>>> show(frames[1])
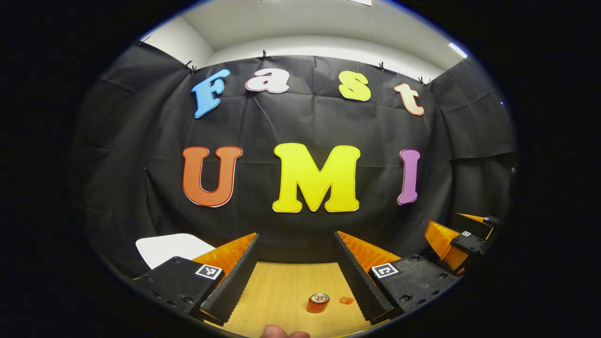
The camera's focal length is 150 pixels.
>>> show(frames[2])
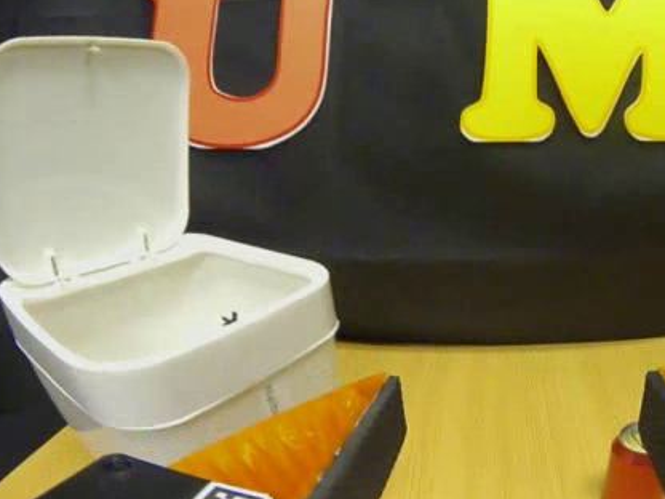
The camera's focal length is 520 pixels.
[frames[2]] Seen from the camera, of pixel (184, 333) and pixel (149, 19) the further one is pixel (149, 19).
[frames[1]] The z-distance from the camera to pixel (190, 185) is 573 millimeters.
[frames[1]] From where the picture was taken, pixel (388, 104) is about 609 millimeters away.
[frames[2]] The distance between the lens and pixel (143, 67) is 397 millimeters.
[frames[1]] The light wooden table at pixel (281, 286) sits 441 millimeters from the camera.
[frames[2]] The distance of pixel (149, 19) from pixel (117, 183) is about 430 millimeters.
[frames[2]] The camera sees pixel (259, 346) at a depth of 321 millimeters.
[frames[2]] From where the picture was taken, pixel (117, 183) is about 413 millimeters away.
